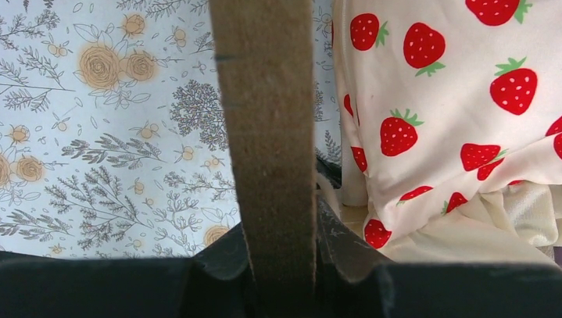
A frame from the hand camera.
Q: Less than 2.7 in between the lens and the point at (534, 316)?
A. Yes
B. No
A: A
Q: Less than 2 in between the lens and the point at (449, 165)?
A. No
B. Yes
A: A
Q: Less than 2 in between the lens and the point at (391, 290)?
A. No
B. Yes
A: B
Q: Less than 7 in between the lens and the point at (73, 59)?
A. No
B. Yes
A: A
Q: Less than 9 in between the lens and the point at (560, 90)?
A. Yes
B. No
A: A
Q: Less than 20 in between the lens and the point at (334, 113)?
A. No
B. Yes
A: B
